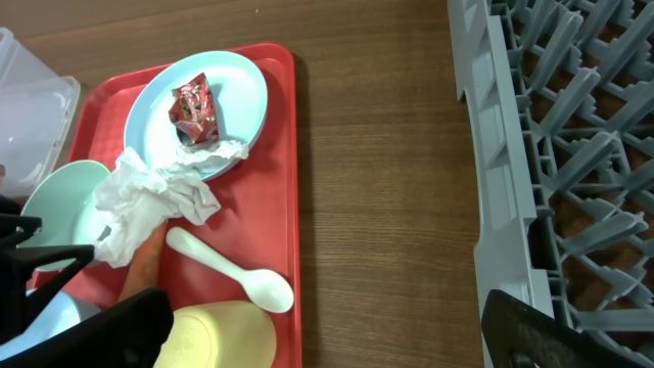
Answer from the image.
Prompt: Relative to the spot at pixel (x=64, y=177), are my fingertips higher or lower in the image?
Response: lower

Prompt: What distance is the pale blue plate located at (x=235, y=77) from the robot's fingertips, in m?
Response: 0.369 meters

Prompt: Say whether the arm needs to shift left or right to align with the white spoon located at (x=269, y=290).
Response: left

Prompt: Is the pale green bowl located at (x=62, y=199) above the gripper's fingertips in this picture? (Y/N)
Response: Y

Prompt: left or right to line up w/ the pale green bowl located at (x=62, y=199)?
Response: left

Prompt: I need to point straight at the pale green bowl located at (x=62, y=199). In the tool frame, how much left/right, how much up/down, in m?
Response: left: 0.296 meters; down: 0.099 meters

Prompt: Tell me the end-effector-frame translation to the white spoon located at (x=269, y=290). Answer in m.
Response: left: 0.049 meters; down: 0.137 meters; forward: 0.155 meters

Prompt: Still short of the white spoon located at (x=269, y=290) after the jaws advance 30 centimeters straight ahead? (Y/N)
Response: N

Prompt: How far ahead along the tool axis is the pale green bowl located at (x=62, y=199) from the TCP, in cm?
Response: 25.4 centimeters

